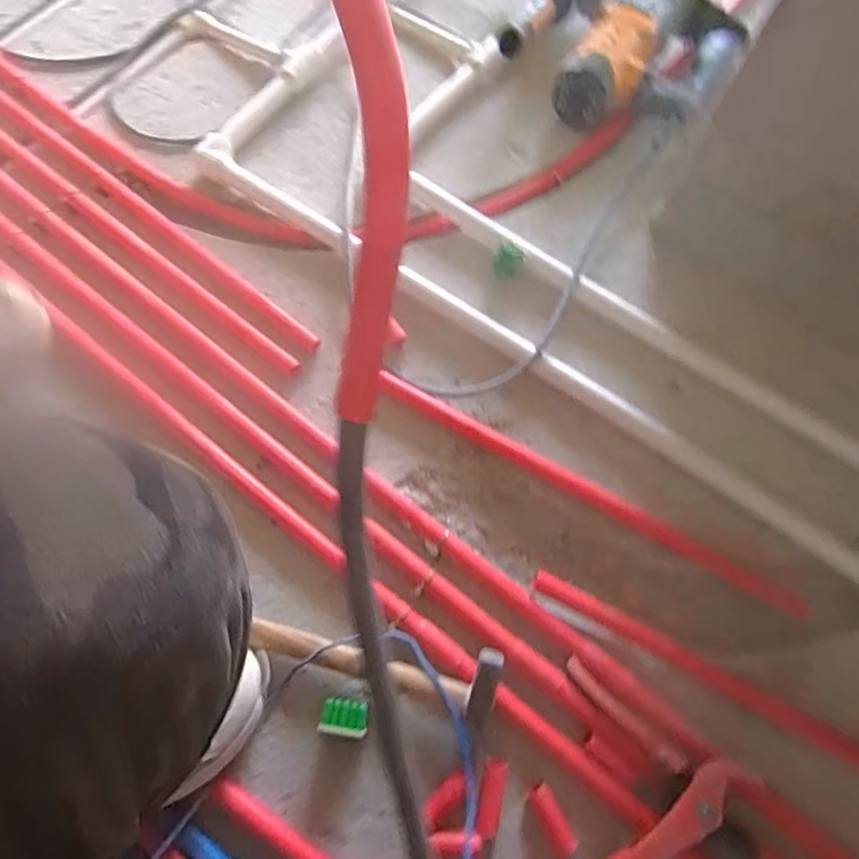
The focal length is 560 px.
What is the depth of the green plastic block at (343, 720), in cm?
51.9
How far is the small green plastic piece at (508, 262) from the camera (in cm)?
68.2
